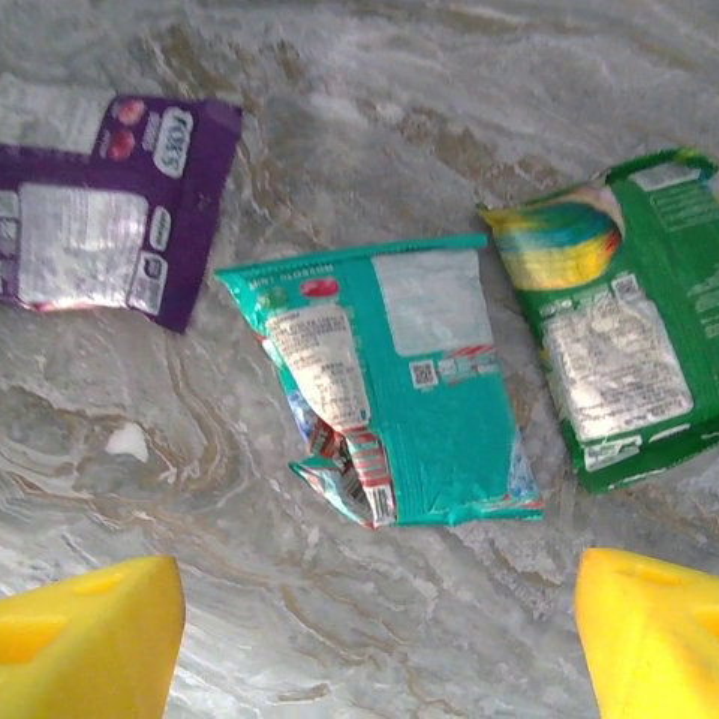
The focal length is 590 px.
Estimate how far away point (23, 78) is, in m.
0.337
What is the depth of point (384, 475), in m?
0.256
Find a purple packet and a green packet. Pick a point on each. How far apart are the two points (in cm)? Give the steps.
Purple packet: pixel (66, 198), depth ≈ 29.0 cm
Green packet: pixel (668, 355), depth ≈ 28.5 cm
Gap across the image ≈ 30.8 cm
Depth gap = 29.0 - 28.5 = 0.5 cm
Distance = sqrt(gap across the image^2 + depth gap^2) = sqrt(30.8^2 + 0.5^2) = 30.8 cm
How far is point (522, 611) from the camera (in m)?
0.283
